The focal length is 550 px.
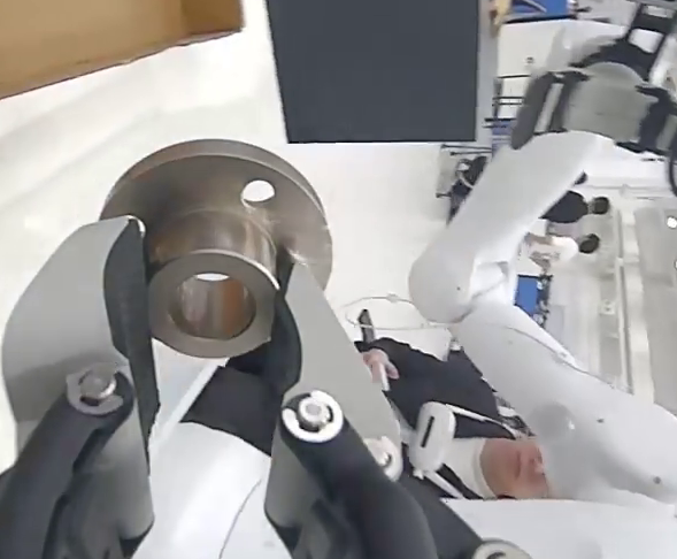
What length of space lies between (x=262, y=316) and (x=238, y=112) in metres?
0.589

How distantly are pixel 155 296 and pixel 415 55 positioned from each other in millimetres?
1249

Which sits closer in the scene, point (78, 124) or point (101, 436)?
point (101, 436)

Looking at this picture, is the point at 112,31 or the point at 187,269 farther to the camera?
the point at 112,31

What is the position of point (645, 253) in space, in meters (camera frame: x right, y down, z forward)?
(3.566, -0.307, 7.346)

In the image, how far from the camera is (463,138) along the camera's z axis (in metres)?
1.319

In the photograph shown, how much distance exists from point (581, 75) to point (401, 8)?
0.842 meters

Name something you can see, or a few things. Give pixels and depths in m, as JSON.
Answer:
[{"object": "metal flange", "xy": [210, 239], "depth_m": 0.119}]

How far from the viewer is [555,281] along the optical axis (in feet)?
23.663

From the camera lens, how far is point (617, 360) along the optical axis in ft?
22.361

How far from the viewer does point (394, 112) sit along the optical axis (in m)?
1.333

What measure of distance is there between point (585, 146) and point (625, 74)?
0.473 feet

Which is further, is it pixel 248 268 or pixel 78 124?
pixel 78 124

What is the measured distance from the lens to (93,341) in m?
0.084

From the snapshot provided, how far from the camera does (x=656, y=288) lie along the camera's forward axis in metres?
7.143

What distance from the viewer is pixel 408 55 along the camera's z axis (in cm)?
125.5

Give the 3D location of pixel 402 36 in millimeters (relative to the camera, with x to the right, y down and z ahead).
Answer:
(137, -522, 1234)

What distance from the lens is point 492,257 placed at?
2.461 ft
